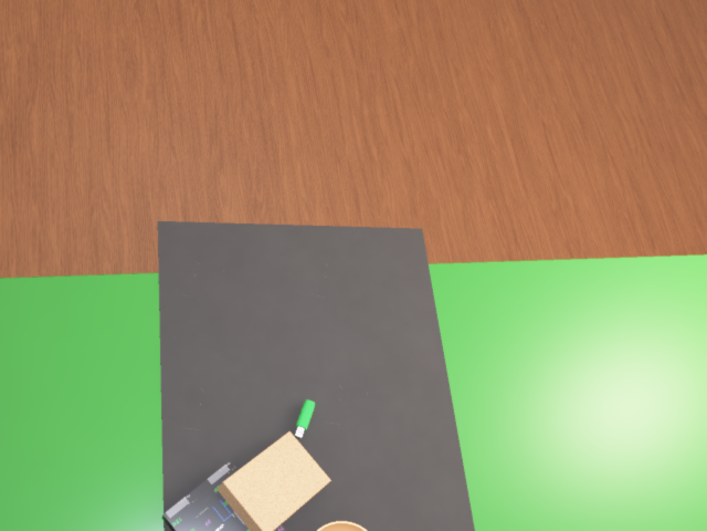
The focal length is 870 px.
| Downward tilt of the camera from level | 58° |
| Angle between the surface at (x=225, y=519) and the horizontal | 0° |
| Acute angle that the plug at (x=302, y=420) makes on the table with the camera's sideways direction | 73° |
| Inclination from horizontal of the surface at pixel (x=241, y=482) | 16° |
